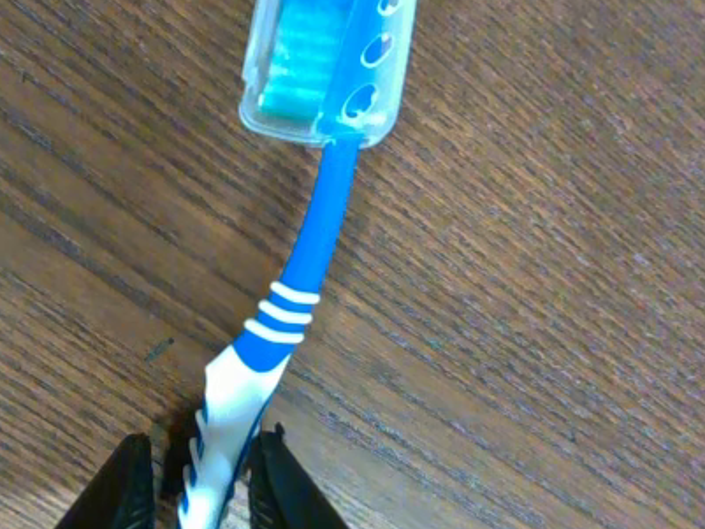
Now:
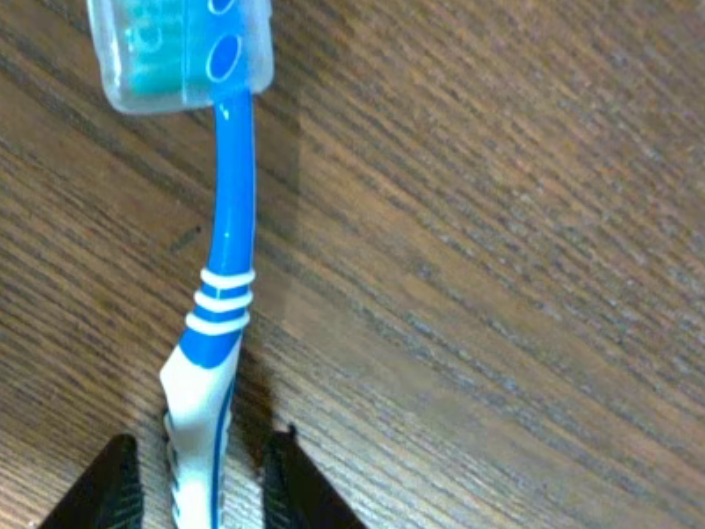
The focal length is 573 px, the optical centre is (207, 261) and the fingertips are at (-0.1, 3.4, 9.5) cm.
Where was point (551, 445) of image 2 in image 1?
out of view
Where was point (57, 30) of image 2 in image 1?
[40, 160]
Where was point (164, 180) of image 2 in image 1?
[139, 295]
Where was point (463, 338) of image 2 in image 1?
[425, 439]
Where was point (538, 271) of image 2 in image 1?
[492, 373]
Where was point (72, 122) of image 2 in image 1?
[54, 242]
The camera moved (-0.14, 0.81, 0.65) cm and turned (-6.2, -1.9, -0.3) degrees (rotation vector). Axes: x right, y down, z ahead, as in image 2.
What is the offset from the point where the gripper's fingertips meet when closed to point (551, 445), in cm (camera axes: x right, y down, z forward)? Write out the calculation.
Same point in image 1: out of view, so can't triangulate
Depth ~ 10.8 cm
Right of the camera = (x - centre x) * depth / focal length = (551 - 207) * 10.8 / 573 = 6.5 cm
Down from the camera = (y - centre y) * depth / focal length = (445 - 261) * 10.8 / 573 = 3.5 cm
Offset = (right, down, depth) - fingertips = (6.5, 3.5, 10.8) - (-0.1, 3.4, 9.5) = (6.6, 0.1, 1.3) cm
Between the fingers? no
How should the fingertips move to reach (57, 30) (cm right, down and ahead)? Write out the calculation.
Same point in image 1: (40, 160)
Lens distortion: small
With the camera's turn undone = (40, 160) rotated by (6.2, 1.9, 0.3) degrees = (57, 95)
Disparity in y = 95 - 30 = 65 px
Pixels from centre = 95 - 261 = -166 px
Depth = (focal length * move down - pixels from centre * move ahead) / disparity = (573 * 0.81 - (-166) * 0.65) / 65 = (464.13 - (-107.9)) / 65 = 572.03 / 65 = 8.8 cm
Right of the camera = (x - centre x) * depth / focal length = (57 - 207) * 8.8 / 573 = -2.3 cm
Down from the camera = (y - centre y) * depth / focal length = (30 - 261) * 8.8 / 573 = -3.5 cm
Offset = (right, down, depth) - fingertips = (-2.3, -3.5, 8.8) - (-0.1, 3.4, 9.5) = (-2.2, -6.9, -0.7) cm
Between the fingers? no
